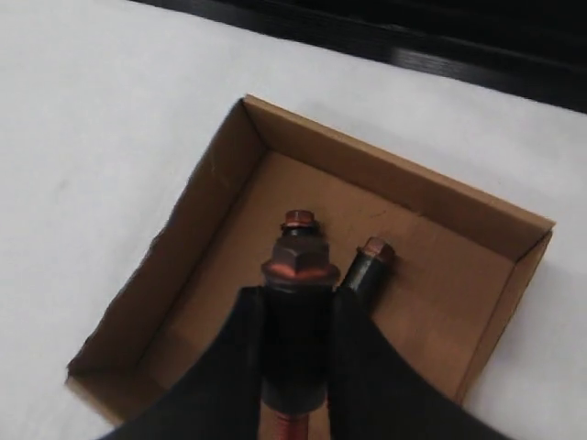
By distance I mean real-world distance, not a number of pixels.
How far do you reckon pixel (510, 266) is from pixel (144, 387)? 18.0 cm
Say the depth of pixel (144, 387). 21.6 cm
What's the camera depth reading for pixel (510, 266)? 20.6 cm
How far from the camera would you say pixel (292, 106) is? 25.8 cm
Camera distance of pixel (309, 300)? 10.3 cm
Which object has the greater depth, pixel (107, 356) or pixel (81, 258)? Pixel (81, 258)
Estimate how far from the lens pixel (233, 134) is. 22.7 cm
